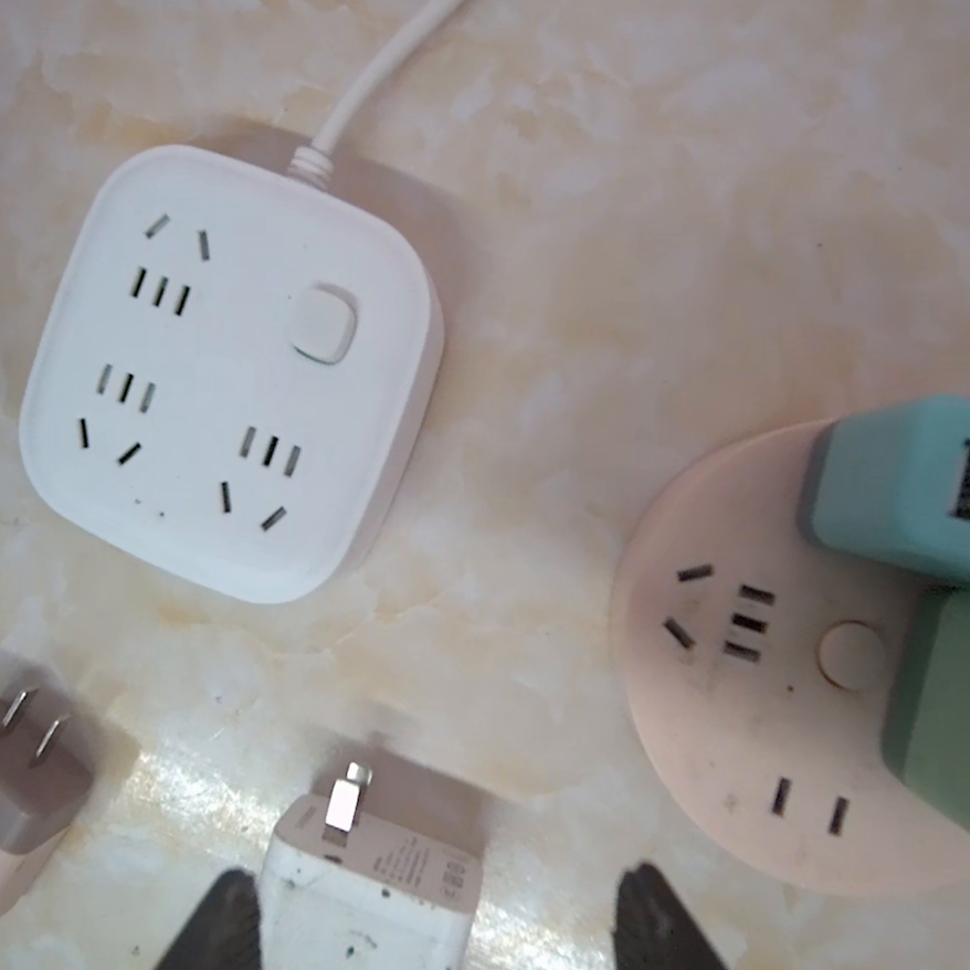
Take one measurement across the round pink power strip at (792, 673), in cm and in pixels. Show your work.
Real span ~ 6.0 cm
Edge pixels: (632, 711), (901, 648)
Span in the image = sqrt((901 - 632)**2 + (711 - 648)**2) = 276 px
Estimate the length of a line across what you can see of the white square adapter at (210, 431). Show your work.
Real span ~ 9.8 cm
Edge pixels: (159, 567), (304, 184)
Span in the image = sqrt((304 - 159)**2 + (567 - 184)**2) = 410 px
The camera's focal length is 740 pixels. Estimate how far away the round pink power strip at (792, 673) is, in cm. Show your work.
Distance from the camera = focal length * real span / span in the image = 740 * 6.0 / 276 = 16.1 cm
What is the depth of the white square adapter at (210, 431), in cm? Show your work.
Distance from the camera = focal length * real span / span in the image = 740 * 9.8 / 410 = 17.7 cm
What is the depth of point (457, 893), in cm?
18.4
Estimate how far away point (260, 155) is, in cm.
21.9
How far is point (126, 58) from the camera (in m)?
0.226
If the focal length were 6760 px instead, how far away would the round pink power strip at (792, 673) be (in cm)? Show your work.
Distance from the camera = focal length * real span / span in the image = 6760 * 6.0 / 276 = 147.0 cm
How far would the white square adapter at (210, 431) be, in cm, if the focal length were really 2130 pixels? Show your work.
Distance from the camera = focal length * real span / span in the image = 2130 * 9.8 / 410 = 50.9 cm
